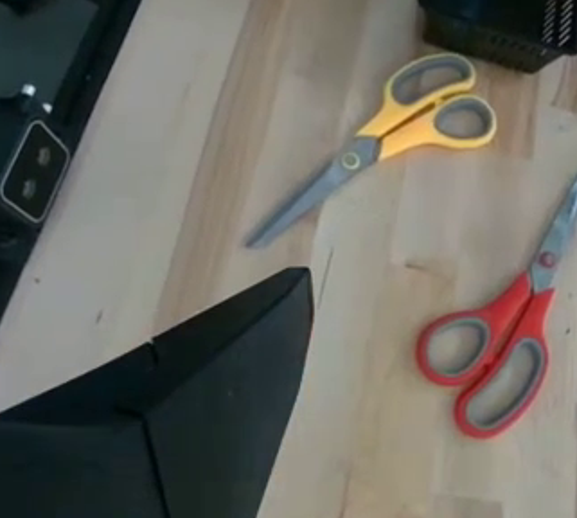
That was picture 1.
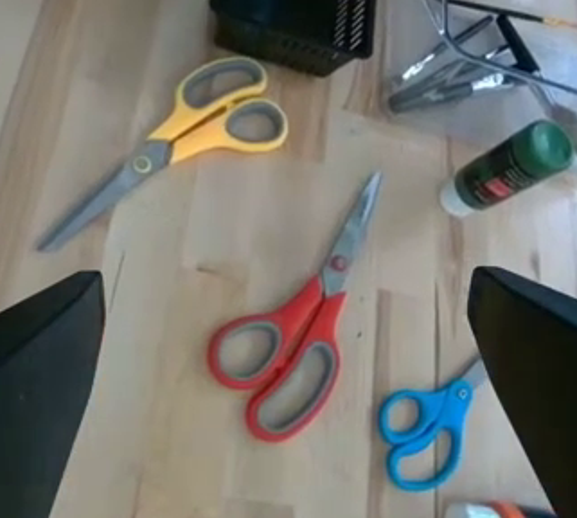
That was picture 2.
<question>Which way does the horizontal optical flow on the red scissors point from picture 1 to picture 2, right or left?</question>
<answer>left</answer>
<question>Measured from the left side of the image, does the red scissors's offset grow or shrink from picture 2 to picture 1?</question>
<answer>grow</answer>
